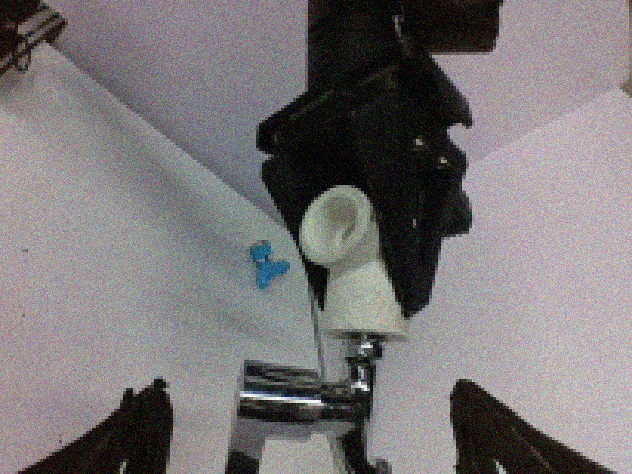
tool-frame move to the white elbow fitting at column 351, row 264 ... right: 0.5 inches, up: 0.8 inches and forward: 2.0 inches
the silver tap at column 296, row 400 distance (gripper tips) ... 0.6 inches
